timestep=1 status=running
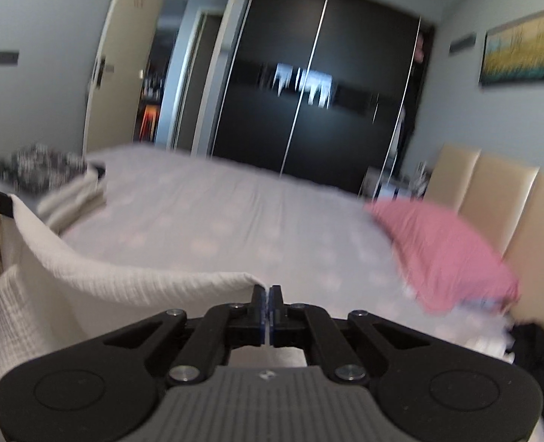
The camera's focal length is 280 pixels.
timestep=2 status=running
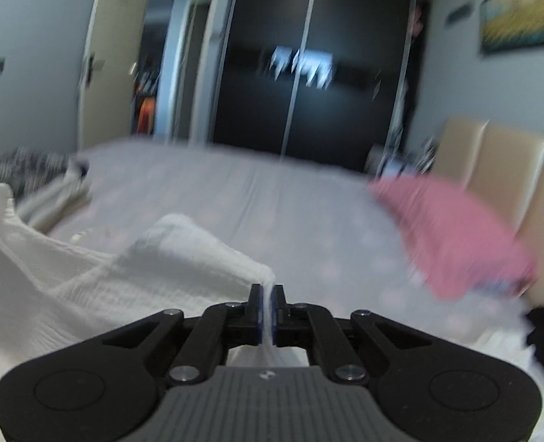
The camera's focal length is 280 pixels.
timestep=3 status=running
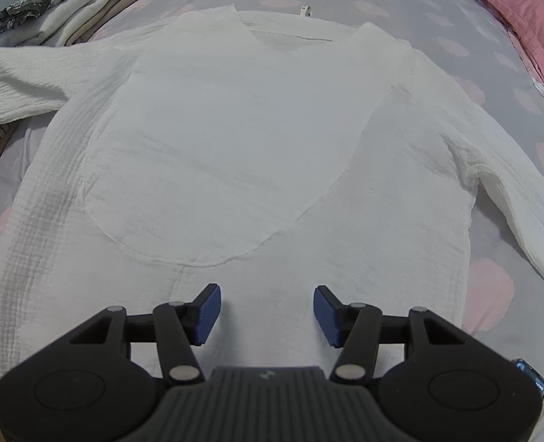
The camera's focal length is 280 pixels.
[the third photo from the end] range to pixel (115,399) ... 1.7 inches
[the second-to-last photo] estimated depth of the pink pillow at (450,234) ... 29.2 inches
